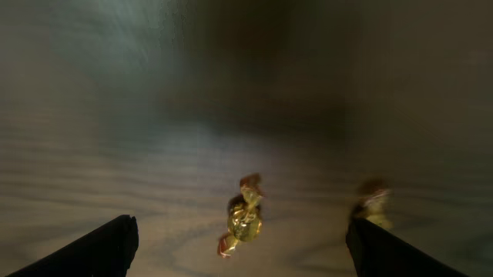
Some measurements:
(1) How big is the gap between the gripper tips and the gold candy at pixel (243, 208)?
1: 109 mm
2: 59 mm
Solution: 2: 59 mm
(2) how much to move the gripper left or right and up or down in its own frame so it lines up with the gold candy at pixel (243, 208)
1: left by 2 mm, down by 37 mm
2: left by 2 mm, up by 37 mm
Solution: 1: left by 2 mm, down by 37 mm
